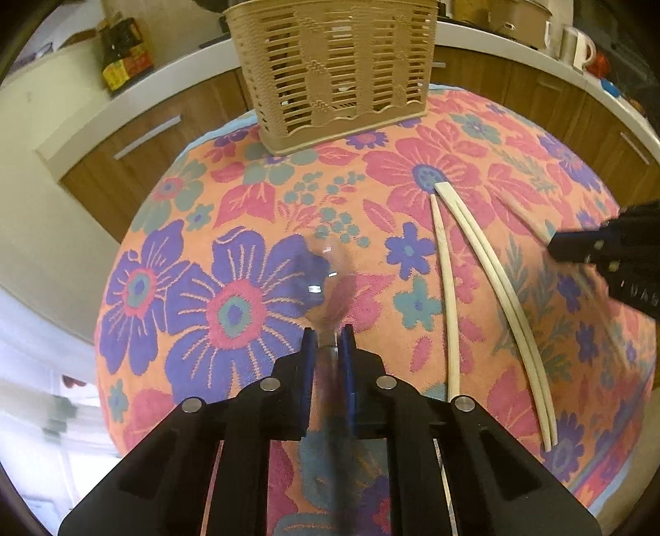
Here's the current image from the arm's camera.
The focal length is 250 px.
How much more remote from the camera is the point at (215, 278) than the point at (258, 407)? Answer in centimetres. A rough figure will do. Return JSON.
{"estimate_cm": 9}
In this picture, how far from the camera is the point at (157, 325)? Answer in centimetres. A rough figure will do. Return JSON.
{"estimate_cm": 14}
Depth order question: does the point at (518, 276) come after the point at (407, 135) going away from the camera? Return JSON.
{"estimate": false}
